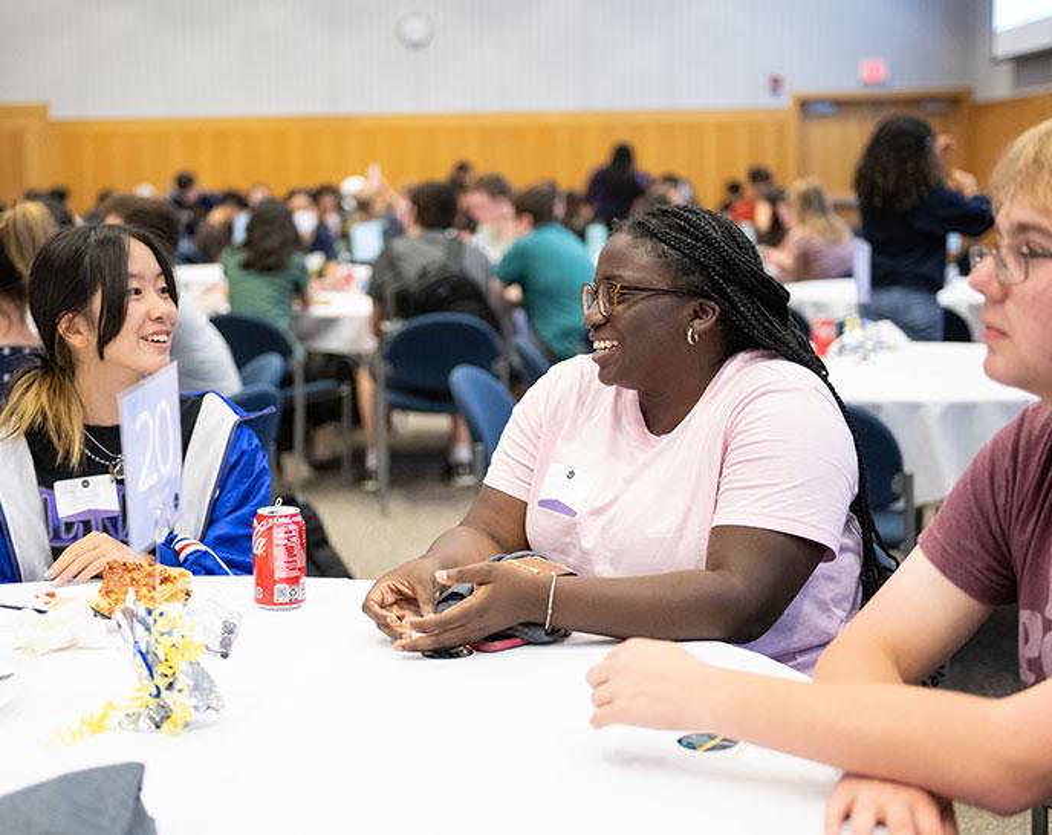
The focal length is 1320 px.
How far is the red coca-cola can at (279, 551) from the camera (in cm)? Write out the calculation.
Edge pixels: (278, 504), (280, 609)
Physical span ≈ 15.5 cm
Span in pixels = √((280 - 278)² + (609 - 504)²) = 105 px
Depth = focal length × physical span / span in pixels = 1320 × 15.5 / 105 = 194.9 cm
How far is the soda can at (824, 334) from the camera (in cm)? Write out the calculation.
Edge pixels: (823, 317), (823, 356)
Physical span ≈ 13.8 cm
Span in pixels = 356 - 317 = 39 px
Depth = focal length × physical span / span in pixels = 1320 × 13.8 / 39 = 467.1 cm
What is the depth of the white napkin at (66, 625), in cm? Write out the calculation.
Edge pixels: (12, 638), (107, 627)
Physical span ≈ 13.0 cm
Span in pixels = √((107 - 12)² + (638 - 627)²) = 96 px
Depth = focal length × physical span / span in pixels = 1320 × 13.0 / 96 = 178.8 cm
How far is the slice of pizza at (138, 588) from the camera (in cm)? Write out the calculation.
Edge pixels: (92, 604), (191, 585)
Physical span ≈ 13.5 cm
Span in pixels = √((191 - 92)² + (604 - 585)²) = 101 px
Depth = focal length × physical span / span in pixels = 1320 × 13.5 / 101 = 176.4 cm
